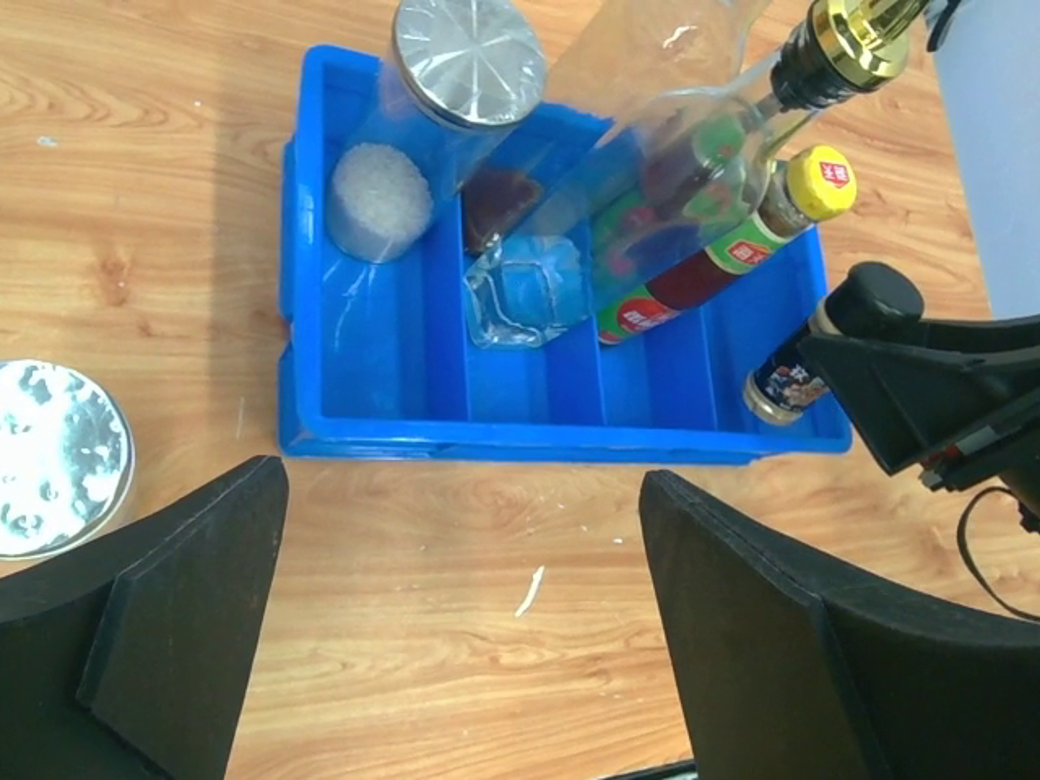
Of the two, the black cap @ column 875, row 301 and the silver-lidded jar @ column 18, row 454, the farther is the black cap.
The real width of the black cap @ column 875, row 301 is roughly 4.2 cm.
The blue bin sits 40.7 cm from the camera.
